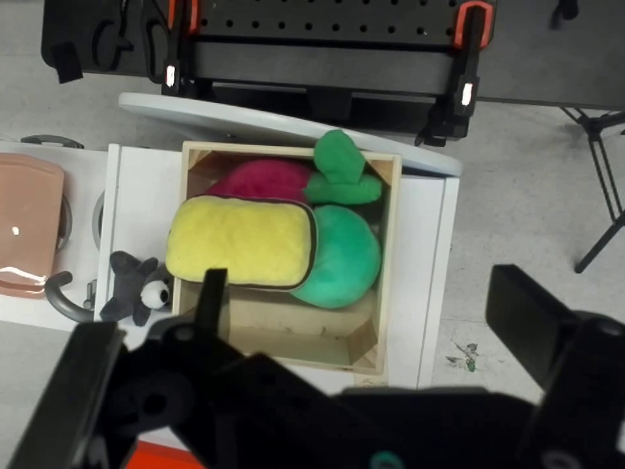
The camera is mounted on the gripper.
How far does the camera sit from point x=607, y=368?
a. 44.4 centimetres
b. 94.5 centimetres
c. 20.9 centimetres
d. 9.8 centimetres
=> d
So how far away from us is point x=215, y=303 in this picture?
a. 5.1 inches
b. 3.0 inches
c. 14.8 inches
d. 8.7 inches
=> a
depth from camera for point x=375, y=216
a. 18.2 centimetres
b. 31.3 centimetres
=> b
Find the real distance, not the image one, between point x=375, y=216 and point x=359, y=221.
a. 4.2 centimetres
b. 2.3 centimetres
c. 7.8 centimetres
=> b
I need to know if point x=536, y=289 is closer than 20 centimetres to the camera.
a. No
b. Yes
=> b
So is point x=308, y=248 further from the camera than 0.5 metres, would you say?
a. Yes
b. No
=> b
